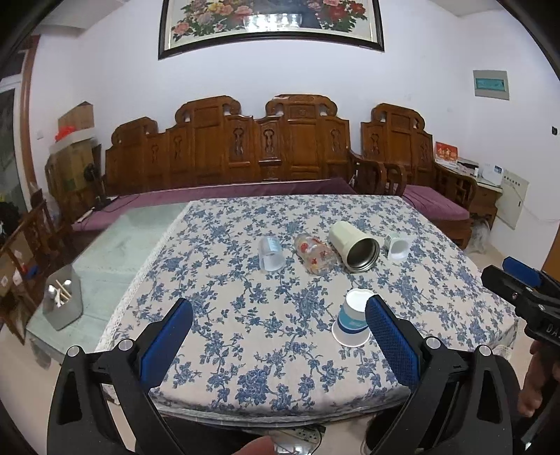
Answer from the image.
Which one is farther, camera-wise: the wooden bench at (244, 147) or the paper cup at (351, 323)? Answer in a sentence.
The more distant is the wooden bench.
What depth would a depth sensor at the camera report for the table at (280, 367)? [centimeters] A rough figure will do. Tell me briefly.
Roughly 30 centimeters from the viewpoint.
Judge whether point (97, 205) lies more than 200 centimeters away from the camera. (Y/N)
N
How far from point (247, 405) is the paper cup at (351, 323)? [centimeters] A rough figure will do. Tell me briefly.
Best guess: 20 centimeters.
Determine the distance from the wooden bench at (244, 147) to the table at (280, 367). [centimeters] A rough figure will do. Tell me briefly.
roughly 147 centimeters
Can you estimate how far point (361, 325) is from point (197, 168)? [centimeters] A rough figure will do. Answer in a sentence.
My estimate is 155 centimeters.
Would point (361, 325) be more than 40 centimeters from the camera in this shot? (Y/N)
N
